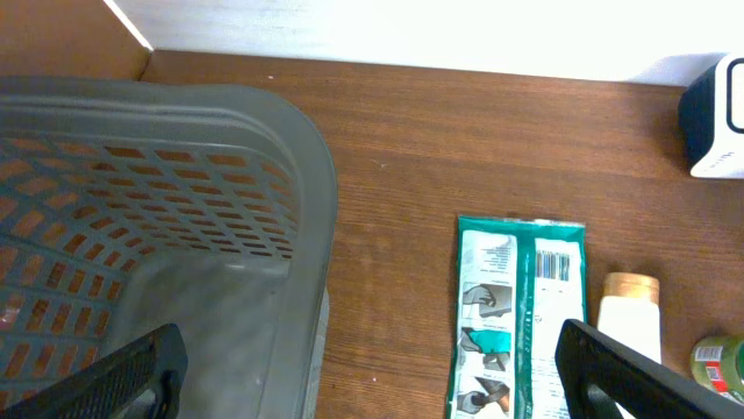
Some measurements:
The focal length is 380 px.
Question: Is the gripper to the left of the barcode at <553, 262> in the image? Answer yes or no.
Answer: Yes

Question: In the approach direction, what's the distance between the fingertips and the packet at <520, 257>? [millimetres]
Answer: Roughly 286 mm.

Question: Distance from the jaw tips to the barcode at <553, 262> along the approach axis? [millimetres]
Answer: 279 mm forward.

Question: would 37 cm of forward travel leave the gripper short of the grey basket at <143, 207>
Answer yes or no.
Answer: No

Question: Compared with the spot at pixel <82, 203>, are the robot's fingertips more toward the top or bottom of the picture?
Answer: The robot's fingertips are closer to the bottom edge than the spot at pixel <82, 203>.

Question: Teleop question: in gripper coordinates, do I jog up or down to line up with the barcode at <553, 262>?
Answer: For pointing at the barcode at <553, 262>, the required vertical shift in the gripper's own frame is down.

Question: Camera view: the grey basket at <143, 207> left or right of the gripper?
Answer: Left for the grey basket at <143, 207>.

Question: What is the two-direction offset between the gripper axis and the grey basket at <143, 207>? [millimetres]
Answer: To center the grey basket at <143, 207> on the tool axis, the gripper moves 205 mm left and 73 mm down.

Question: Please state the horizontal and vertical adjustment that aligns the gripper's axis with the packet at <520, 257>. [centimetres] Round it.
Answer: Aligning the claw with the packet at <520, 257> in the tool frame takes 16 cm right and 16 cm down.

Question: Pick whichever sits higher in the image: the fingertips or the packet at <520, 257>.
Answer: In the image, the packet at <520, 257> appears higher than the fingertips.

